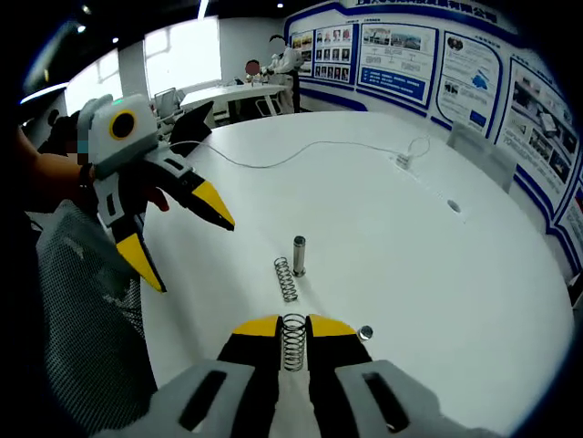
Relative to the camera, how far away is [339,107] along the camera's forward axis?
2759 millimetres

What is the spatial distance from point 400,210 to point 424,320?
0.199 metres

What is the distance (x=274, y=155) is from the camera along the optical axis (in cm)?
43.3

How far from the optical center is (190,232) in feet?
0.870

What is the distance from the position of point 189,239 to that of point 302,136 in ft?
1.417

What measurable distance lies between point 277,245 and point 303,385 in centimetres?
17.4

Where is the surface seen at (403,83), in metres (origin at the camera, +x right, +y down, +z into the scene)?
(1.287, -1.689, 1.543)

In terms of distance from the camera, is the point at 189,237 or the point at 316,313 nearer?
the point at 316,313

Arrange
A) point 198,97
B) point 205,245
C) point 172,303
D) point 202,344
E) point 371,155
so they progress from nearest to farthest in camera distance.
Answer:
point 202,344
point 172,303
point 205,245
point 371,155
point 198,97

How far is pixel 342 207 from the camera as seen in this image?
1.010 ft

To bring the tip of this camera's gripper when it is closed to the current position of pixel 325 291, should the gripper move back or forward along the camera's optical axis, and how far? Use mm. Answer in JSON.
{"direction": "forward", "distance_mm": 83}

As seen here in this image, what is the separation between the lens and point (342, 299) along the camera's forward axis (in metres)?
0.201

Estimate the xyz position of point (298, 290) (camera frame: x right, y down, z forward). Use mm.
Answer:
(4, 74, 210)

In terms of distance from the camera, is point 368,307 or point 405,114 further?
point 405,114

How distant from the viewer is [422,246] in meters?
0.251

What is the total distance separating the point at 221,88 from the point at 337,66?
190.8 cm

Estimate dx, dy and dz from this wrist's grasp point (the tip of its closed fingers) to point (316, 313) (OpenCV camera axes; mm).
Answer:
(19, 32, 64)

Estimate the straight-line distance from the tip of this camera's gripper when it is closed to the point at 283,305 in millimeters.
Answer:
77

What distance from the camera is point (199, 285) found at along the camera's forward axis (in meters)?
0.207

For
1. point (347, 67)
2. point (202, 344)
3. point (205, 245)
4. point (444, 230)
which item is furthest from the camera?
point (347, 67)

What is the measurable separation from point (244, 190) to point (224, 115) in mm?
4495

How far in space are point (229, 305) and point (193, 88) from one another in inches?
182.82

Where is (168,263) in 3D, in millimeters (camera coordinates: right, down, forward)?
(-177, 53, 225)

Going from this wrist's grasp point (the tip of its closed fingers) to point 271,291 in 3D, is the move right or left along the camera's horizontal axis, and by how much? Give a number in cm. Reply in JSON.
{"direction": "left", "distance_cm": 3.0}

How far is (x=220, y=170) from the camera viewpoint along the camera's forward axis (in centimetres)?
39.1

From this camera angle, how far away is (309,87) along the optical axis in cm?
315.5

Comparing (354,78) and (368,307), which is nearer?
(368,307)
